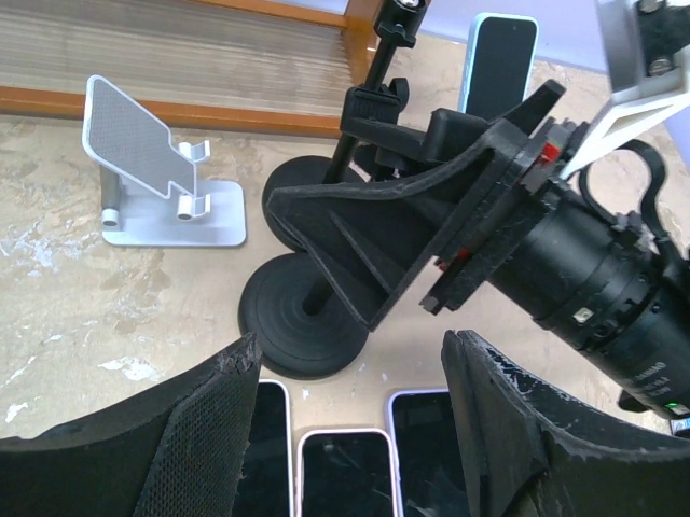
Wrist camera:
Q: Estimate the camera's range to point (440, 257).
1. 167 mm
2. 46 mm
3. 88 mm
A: 1.
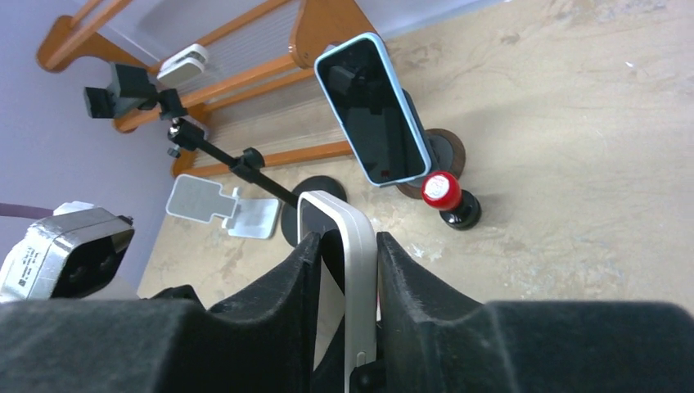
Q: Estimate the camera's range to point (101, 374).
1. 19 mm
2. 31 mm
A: 2.
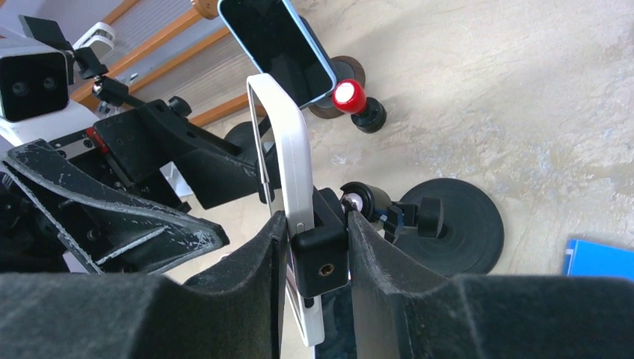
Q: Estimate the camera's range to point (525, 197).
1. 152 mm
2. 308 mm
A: 2.
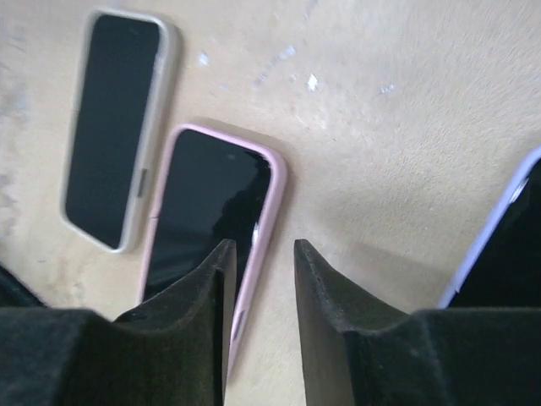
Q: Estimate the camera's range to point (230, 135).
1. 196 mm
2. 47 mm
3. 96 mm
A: 1.
